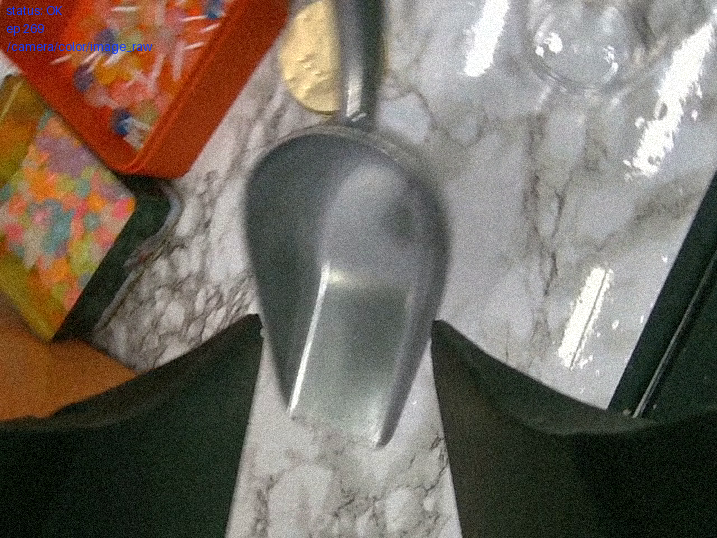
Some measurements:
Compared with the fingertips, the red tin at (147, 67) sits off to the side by 17.7 centimeters left.
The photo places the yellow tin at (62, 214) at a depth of 41.5 centimeters.
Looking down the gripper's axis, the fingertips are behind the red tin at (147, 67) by 29.3 centimeters.
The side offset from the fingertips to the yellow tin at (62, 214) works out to 28.0 centimeters left.
